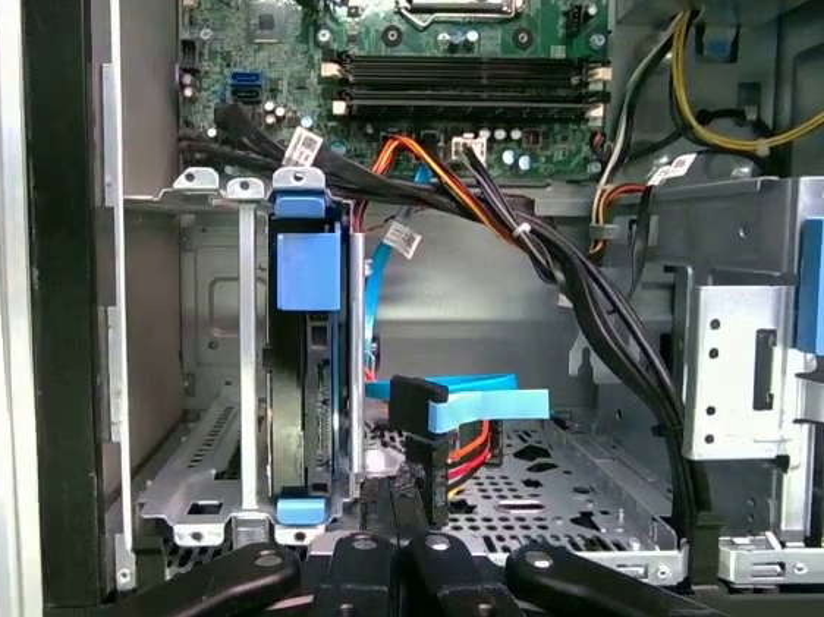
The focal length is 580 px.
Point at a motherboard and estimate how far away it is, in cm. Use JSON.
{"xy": [453, 34], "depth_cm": 32.2}
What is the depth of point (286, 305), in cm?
19.7
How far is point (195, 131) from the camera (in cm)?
32.6
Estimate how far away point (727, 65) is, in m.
0.344
